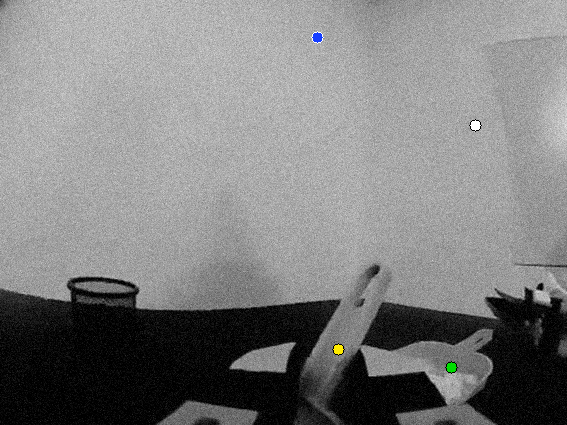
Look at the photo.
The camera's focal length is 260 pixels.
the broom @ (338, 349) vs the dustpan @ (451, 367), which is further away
the dustpan

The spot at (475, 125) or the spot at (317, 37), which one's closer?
the spot at (475, 125)

